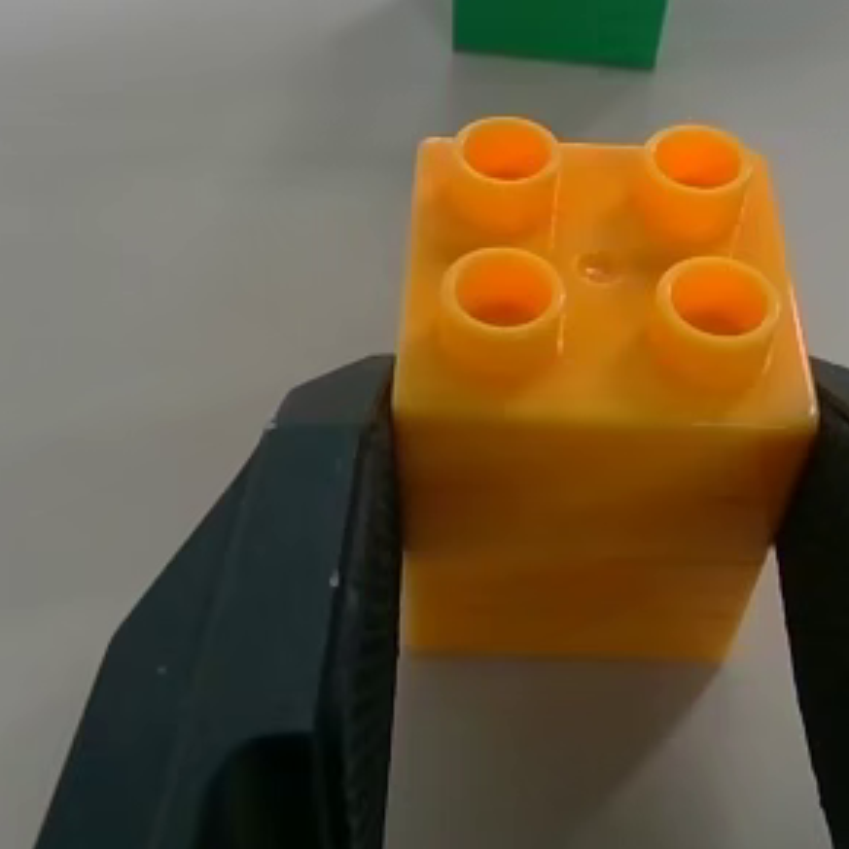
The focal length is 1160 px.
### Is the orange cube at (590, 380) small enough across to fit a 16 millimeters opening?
no

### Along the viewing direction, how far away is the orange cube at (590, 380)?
The camera is 85 millimeters from the orange cube at (590, 380).

